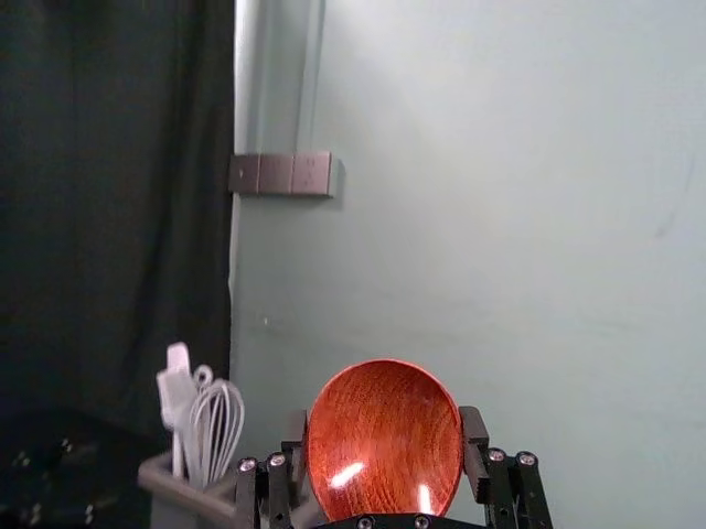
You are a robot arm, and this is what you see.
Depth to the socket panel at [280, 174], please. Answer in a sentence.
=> Its depth is about 932 mm.
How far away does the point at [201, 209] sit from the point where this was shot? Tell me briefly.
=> Maybe 974 mm.
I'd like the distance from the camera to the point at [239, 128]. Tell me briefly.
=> Looks like 1009 mm.
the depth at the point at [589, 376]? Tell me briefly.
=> 725 mm, roughly.
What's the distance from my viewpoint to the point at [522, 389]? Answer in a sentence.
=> The point at [522, 389] sits about 773 mm away.
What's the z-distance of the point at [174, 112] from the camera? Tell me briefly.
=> Roughly 916 mm.
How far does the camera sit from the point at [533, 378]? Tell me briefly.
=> 764 mm.
